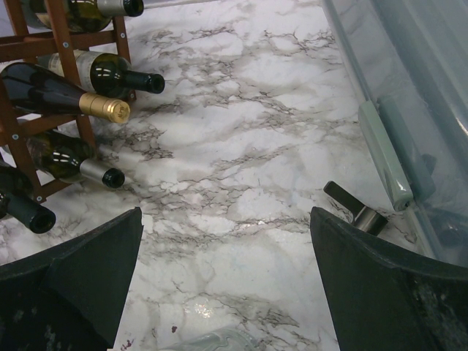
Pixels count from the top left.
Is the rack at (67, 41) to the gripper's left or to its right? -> left
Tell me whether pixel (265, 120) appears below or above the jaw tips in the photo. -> above
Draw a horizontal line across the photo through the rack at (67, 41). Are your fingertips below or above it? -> below
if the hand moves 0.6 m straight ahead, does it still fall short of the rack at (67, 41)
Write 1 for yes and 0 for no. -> 0
